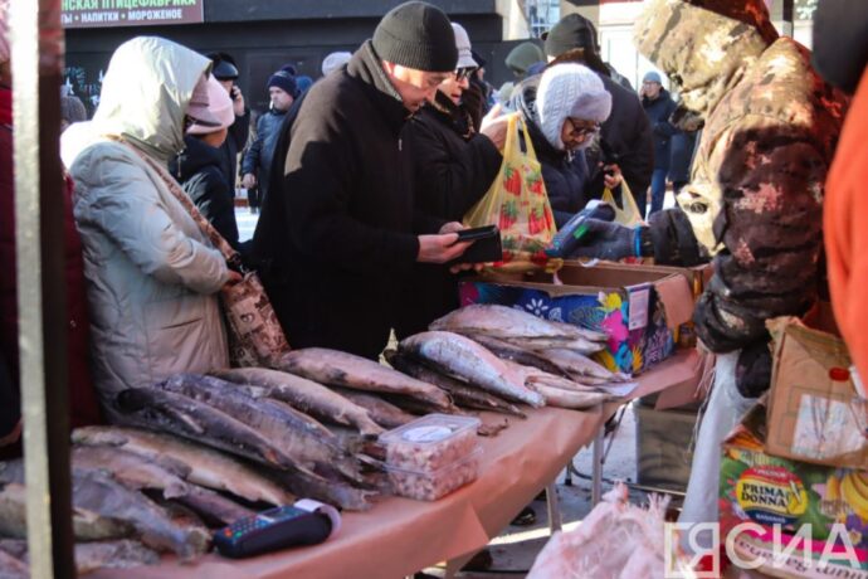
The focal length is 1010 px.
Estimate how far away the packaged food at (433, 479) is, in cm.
231.8
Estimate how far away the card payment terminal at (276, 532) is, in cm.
198.3
